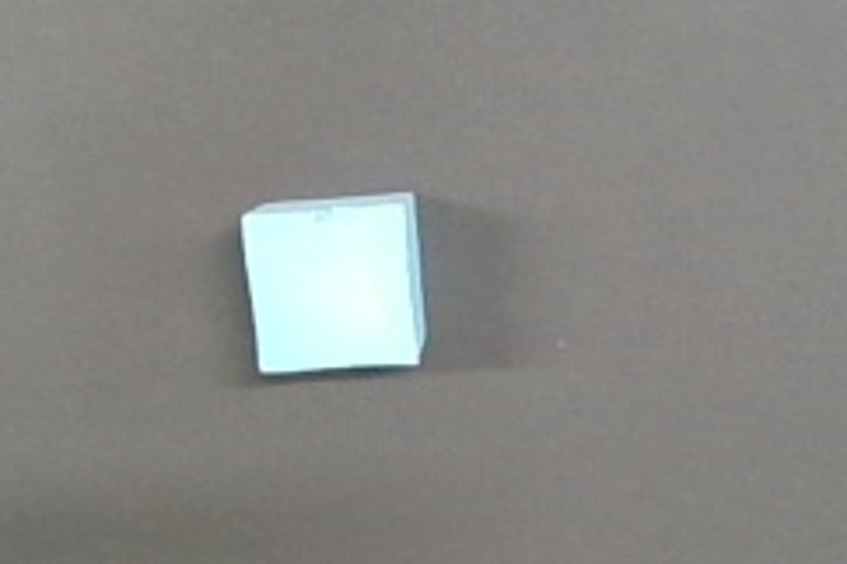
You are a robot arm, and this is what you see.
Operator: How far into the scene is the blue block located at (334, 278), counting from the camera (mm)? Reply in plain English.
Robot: The range from the camera to the blue block located at (334, 278) is 492 mm.
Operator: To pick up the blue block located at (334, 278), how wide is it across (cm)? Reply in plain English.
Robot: Width-wise, the blue block located at (334, 278) comes in at 6 cm.
